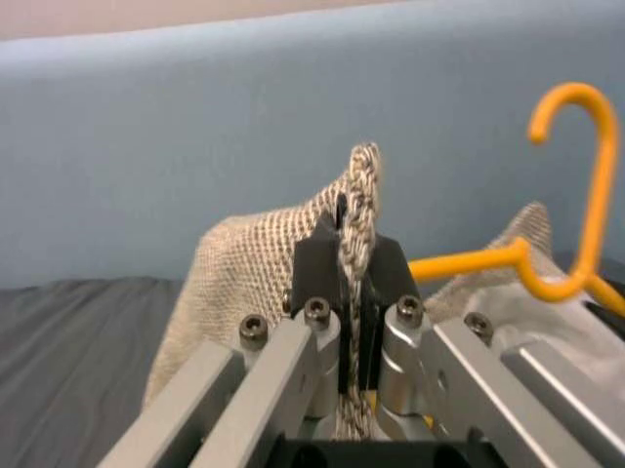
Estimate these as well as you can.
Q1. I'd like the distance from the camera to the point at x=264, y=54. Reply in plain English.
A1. 0.537 meters from the camera.

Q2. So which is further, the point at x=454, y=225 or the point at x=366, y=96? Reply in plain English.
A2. The farther one is the point at x=454, y=225.

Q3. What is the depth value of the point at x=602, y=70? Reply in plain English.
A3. It's roughly 0.552 meters from the lens.

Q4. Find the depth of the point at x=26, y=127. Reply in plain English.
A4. That's 0.561 meters.

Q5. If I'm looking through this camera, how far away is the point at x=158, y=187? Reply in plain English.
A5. 0.617 meters or so.

